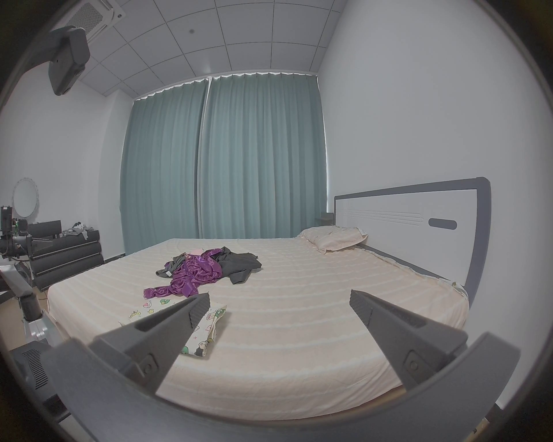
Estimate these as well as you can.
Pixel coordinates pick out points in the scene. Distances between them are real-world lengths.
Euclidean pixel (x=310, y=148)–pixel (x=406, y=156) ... 5 feet
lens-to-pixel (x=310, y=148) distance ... 6 feet
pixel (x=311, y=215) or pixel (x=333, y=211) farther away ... pixel (x=311, y=215)
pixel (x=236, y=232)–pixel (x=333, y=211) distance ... 4 feet
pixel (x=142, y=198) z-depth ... 6 feet
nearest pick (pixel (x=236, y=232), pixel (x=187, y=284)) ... pixel (x=187, y=284)
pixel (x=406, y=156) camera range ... 2 feet
